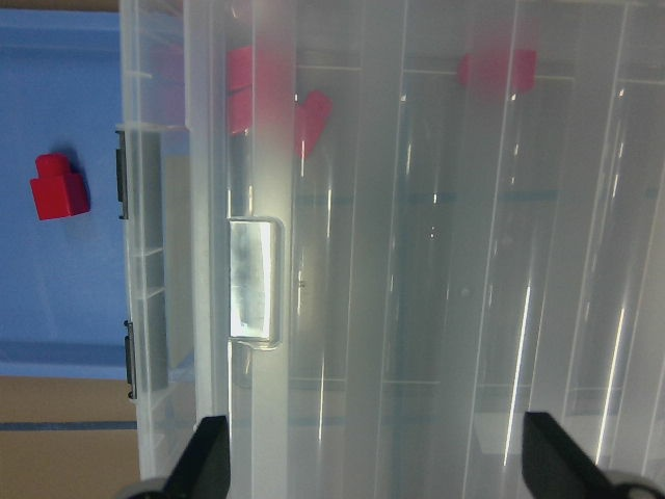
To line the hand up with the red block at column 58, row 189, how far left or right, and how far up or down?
Left by 25.7 cm and up by 8.1 cm
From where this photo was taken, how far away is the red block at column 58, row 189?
42.2 cm
